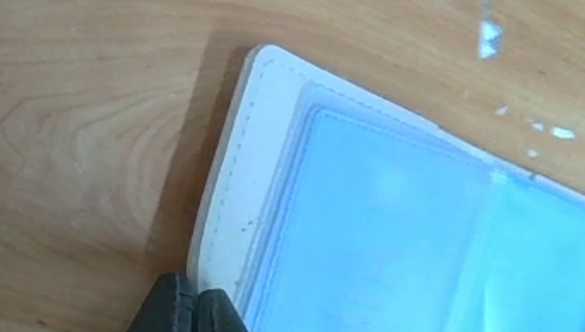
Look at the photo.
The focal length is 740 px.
Question: Tell me if the spot at (43,257) is beyond 60 millimetres from the camera. Answer in JSON.
Answer: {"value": true}

Question: Where along the depth axis is the spot at (89,76), counting from the camera? Report lengths in mm. Answer in JSON.
Answer: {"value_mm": 143}

Question: In three-dimensional space, how far apart are the card holder at pixel (425,255) and the spot at (7,279)? Report lengths in mm. Answer in JSON.
Answer: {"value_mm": 105}

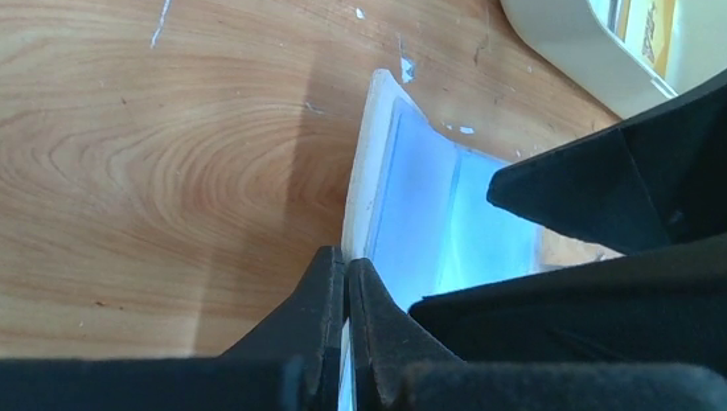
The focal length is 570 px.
Question: Tell me if the spot at (689,278) is beyond 230 millimetres from the camera. Answer in JSON.
Answer: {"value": false}

Question: Where along the depth axis is the spot at (584,393), counting from the camera? Report lengths in mm. Answer in JSON.
Answer: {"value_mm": 35}

Question: In three-dimensional space, how far apart are the spot at (584,393) and the spot at (689,278)? Report lengths in mm. Answer in JSON.
Answer: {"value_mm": 74}

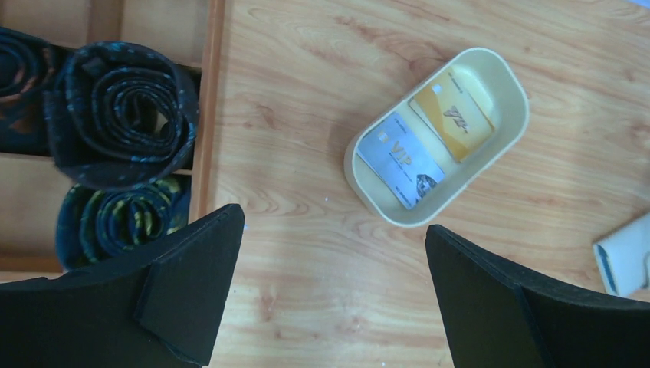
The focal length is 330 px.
Question: Tell me if the tray at pixel (506,84) is beyond 780 millimetres from the camera. Answer in JSON.
Answer: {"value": false}

Question: Where along the depth axis is the spot at (267,225), counting from the camera? Report lengths in mm. Answer in JSON.
Answer: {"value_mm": 317}

Question: In three-dimensional space, how far apart are the spot at (119,200) and the tray at pixel (506,84)? Report lengths in mm. Answer in JSON.
Answer: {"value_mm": 365}

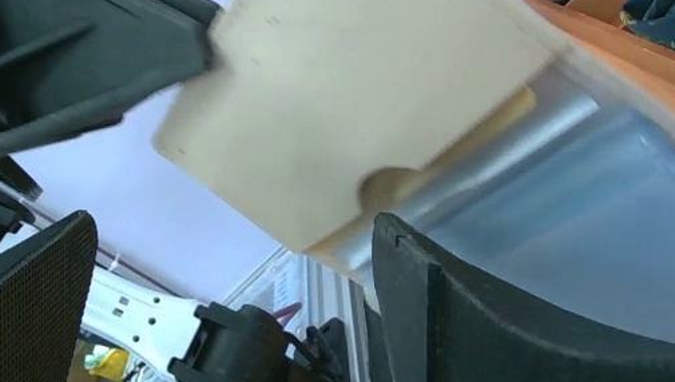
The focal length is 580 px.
Question: Tell me if the holder at pixel (362,60) is beyond 230 millimetres from the camera. Answer in JSON.
Answer: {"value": false}

Question: Where along the depth axis is the spot at (14,298), counting from the camera? Report lengths in mm. Answer in JSON.
Answer: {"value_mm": 92}

Question: In three-dimensional space, how far apart are the spot at (298,270) and the holder at pixel (362,60)? Report lengths in mm. Answer in JSON.
Answer: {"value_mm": 633}

